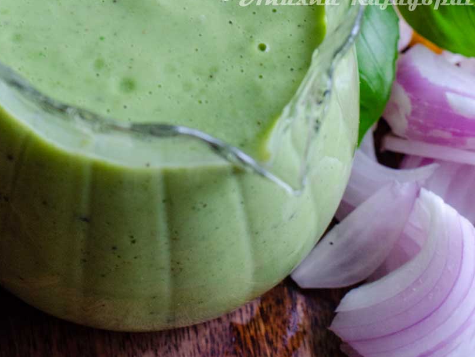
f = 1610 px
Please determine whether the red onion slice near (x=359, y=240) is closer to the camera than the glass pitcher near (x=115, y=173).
No.
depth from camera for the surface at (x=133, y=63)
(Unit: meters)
0.271 meters.
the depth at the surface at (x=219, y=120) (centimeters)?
26.8 centimeters.
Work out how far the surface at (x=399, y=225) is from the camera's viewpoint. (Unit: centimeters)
31.0 centimeters.
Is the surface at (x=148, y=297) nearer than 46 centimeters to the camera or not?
Yes.
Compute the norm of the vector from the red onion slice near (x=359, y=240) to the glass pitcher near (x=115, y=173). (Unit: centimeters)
6.9 centimeters.
